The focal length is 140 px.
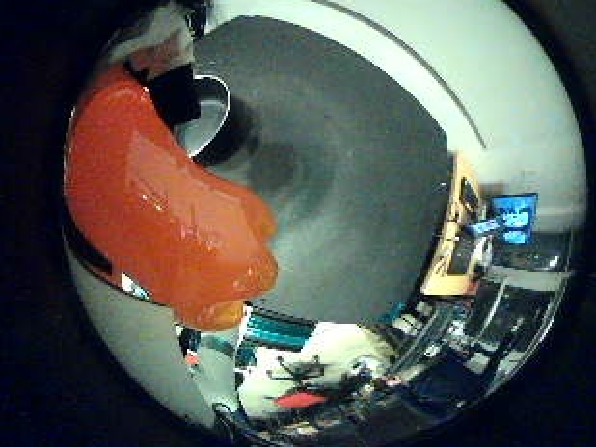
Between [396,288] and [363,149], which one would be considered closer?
[363,149]

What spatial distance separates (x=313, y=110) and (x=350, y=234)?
1.113 feet

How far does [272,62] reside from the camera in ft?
0.900

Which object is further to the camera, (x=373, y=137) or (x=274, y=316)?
(x=274, y=316)

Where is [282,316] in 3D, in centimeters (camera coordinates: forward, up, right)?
(47.8, -32.7, -6.2)

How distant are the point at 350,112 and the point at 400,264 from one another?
48.4 cm

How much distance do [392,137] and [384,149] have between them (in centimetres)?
6.1

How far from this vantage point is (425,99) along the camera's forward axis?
31.9 cm

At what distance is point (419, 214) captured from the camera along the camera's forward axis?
372 millimetres

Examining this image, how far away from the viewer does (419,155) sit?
35.3 centimetres

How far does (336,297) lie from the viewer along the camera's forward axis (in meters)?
0.365

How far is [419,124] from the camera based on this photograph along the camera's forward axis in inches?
13.48

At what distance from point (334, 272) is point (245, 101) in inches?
19.59

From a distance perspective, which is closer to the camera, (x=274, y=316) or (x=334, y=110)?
(x=334, y=110)

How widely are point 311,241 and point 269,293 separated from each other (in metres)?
0.164

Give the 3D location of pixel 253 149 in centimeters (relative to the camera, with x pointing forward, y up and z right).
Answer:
(30.7, 16.7, -10.9)

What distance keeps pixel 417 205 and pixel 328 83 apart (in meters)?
0.480

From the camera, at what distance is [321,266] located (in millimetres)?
351

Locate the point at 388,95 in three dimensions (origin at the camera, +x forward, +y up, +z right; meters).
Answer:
(0.320, 0.445, 0.313)

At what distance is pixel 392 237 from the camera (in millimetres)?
367

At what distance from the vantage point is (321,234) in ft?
1.126
